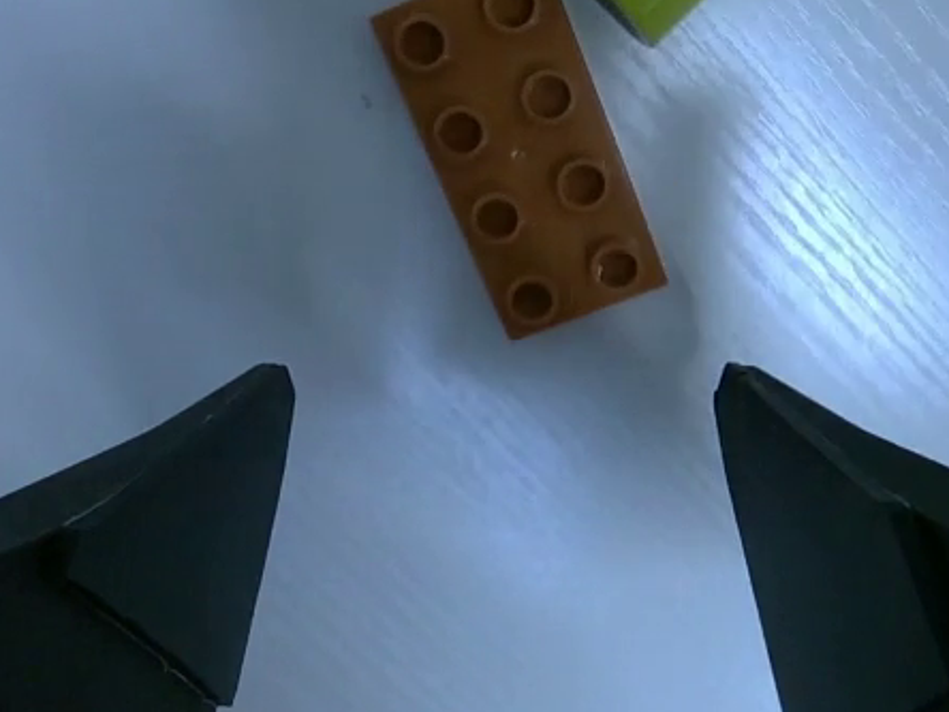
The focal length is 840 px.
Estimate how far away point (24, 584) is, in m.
0.068
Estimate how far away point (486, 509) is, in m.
0.175
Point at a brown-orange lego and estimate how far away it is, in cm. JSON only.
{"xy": [520, 142], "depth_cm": 14.6}
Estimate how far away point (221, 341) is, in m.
0.167
